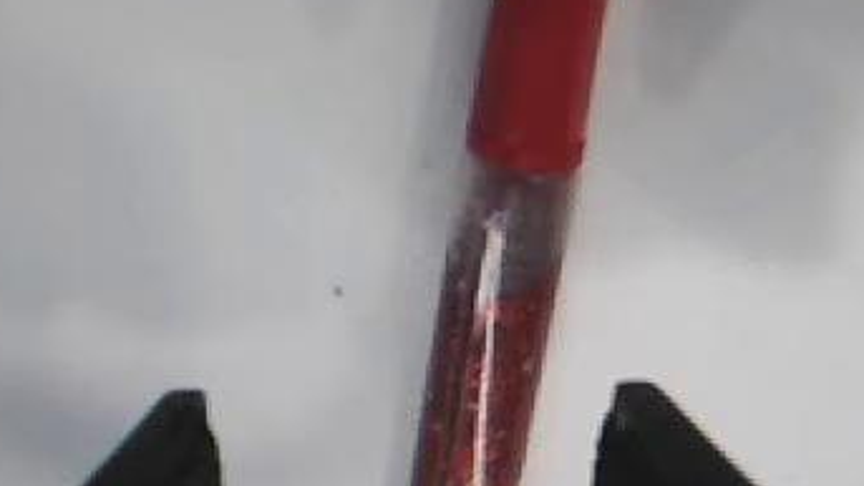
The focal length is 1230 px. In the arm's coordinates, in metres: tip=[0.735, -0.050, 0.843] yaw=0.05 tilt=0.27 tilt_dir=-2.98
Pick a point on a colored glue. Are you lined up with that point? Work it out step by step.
Colored glue: at (510, 358)
Going straight down, the gripper lands at: (466, 254)
Error right in the picture: about 0.006 m
Error up in the picture: about -0.013 m
Picture right, in the arm's axes = (cos(yaw), sin(yaw)) = (cos(0.05), sin(0.05)) = (0.999, 0.050)
Picture up, in the arm's axes = (-sin(yaw), cos(yaw)) = (-0.050, 0.999)
Move = error right * picture right + error up * picture up = 0.006 * (0.999, 0.050) + (-0.013) * (-0.050, 0.999) = (0.007, -0.013) m
Goal = tip + move = (0.735, -0.050) + (0.007, -0.013) = (0.742, -0.063) m
Distance to move = sqrt(0.007^2 + (-0.013)^2) = 0.015 m
Lined up (within 0.02 m)? 0.015 < 0.02, so yes
